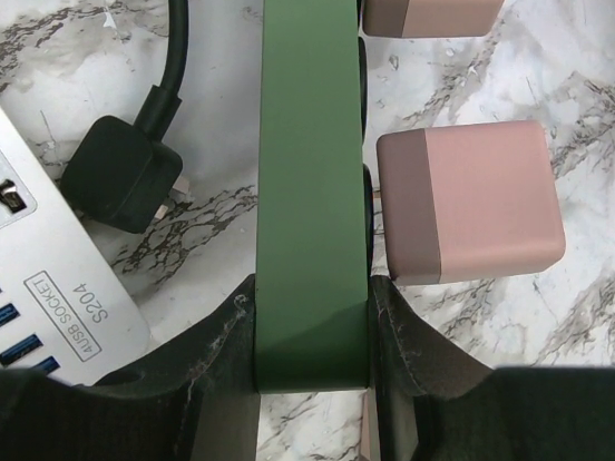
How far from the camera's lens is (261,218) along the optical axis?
12.6 cm

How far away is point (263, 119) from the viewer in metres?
0.13

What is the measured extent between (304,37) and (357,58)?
0.054 feet

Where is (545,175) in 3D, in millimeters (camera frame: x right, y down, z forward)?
(62, -14, 121)

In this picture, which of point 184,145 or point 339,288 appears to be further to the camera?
point 184,145

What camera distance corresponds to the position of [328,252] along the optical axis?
123mm

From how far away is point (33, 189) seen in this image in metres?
0.16

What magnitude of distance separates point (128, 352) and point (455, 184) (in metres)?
0.13

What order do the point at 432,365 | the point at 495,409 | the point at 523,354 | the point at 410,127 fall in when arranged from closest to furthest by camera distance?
the point at 495,409 < the point at 432,365 < the point at 410,127 < the point at 523,354

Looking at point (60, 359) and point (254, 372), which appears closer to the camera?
point (254, 372)

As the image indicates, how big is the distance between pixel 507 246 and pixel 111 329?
134 mm

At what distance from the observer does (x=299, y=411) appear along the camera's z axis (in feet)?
0.79

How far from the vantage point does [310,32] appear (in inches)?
5.50

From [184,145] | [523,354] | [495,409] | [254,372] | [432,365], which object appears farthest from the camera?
[523,354]

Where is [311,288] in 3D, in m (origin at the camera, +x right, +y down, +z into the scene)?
(0.001, 0.015, 0.121)

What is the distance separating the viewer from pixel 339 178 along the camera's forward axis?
12.8 cm

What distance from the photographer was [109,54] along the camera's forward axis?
0.20 metres

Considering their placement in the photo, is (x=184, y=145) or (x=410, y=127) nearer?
(x=184, y=145)

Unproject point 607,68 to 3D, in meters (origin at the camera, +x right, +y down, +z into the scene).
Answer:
(0.223, -0.121, 0.339)

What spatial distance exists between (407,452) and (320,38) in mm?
113

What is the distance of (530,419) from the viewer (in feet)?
0.11

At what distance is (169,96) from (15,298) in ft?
0.29

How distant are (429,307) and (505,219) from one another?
0.16 meters
